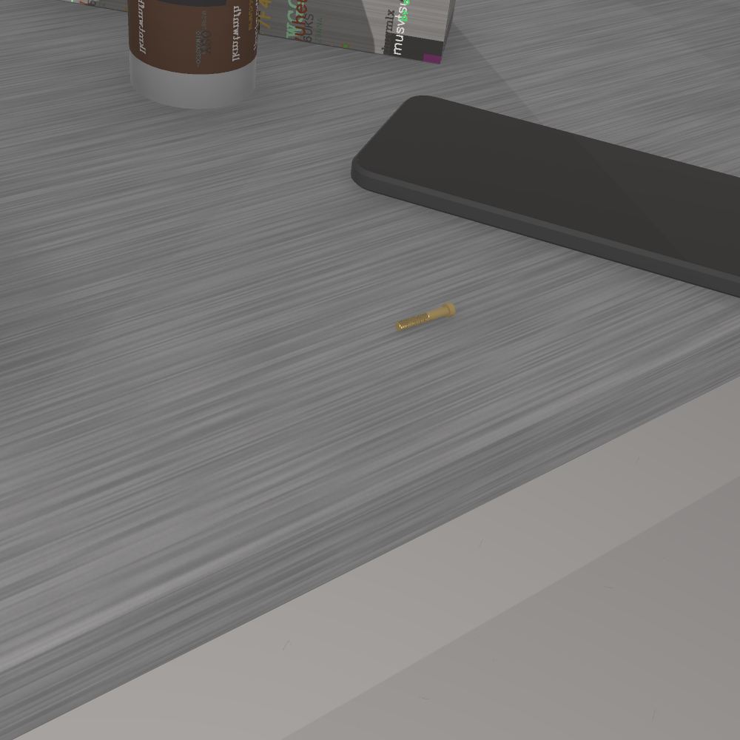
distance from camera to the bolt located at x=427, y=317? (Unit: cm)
34.5 cm

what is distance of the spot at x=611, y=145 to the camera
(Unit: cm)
44.2 cm

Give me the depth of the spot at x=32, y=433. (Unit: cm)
29.1 cm

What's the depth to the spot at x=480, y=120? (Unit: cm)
44.7 cm

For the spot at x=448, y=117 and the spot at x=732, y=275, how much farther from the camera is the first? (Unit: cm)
7.1 cm

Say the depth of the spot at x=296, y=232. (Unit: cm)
38.2 cm

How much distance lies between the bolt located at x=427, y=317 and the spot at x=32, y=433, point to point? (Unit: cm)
12.5 cm

